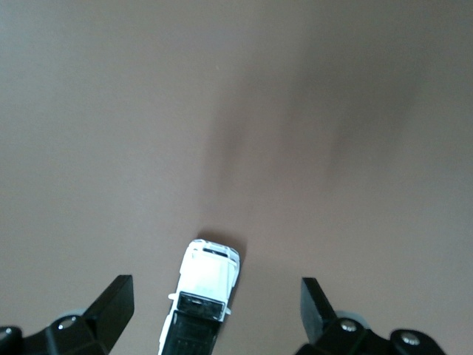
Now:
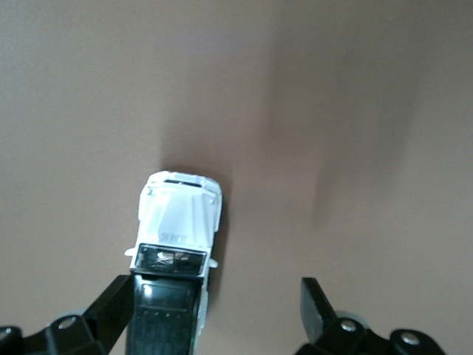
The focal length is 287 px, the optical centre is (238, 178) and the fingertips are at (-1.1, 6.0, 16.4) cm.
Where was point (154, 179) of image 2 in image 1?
[195, 246]
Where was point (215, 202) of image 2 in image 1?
[236, 268]
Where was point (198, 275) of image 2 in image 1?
[218, 319]
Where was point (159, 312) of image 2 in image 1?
[188, 342]
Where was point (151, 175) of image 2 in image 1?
[193, 241]
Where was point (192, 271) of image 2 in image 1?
[214, 315]
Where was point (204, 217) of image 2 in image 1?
[226, 278]
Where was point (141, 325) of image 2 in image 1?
[175, 349]
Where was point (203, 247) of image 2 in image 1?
[223, 298]
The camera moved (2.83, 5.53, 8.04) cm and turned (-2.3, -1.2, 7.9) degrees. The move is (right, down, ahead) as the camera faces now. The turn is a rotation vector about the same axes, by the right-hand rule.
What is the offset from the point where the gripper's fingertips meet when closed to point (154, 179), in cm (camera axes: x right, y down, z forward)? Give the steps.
Match in image 1: (195, 246)
Lens distortion: small
Without the rotation = (195, 246) rotated by (2.3, 1.2, -7.9) degrees = (210, 239)
Parallax in y = 239 − 179 = 60 px
Pixels from centre = 239 − 178 = 61 px
Depth = (focal length × move down − pixels from centre × move ahead) ÷ parallax = (287 × 5.53 − 61 × 8.04) ÷ 60 = (1587.11 − 490.44) ÷ 60 = 1096.67 ÷ 60 = 18.3 cm
Right of the camera = (x − centre x) × depth ÷ focal length = (154 − 238) × 18.3 ÷ 287 = -5.4 cm
Down from the camera = (y − centre y) × depth ÷ focal length = (179 − 178) × 18.3 ÷ 287 = 0.1 cm
From the fingertips = (right, down, depth) − fingertips = (-5.4, 0.1, 18.3) − (-1.1, 6.0, 16.4) = (-4.3, -5.9, 1.9) cm
Between the fingers? no
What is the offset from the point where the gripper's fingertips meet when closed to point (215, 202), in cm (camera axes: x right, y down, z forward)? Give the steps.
Match in image 1: (236, 268)
Lens distortion: small
Without the rotation = (236, 268) rotated by (2.3, 1.2, -7.9) degrees = (253, 255)
Parallax in y = 255 − 202 = 53 px
Pixels from centre = 255 − 178 = 77 px
Depth = (focal length × move down − pixels from centre × move ahead) ÷ parallax = (287 × 5.53 − 77 × 8.04) ÷ 53 = (1587.11 − 619.08) ÷ 53 = 968.03 ÷ 53 = 18.3 cm
Right of the camera = (x − centre x) × depth ÷ focal length = (215 − 238) × 18.3 ÷ 287 = -1.5 cm
Down from the camera = (y − centre y) × depth ÷ focal length = (202 − 178) × 18.3 ÷ 287 = 1.5 cm
From the fingertips = (right, down, depth) − fingertips = (-1.5, 1.5, 18.3) − (-1.1, 6.0, 16.4) = (-0.4, -4.5, 1.9) cm
Between the fingers? no
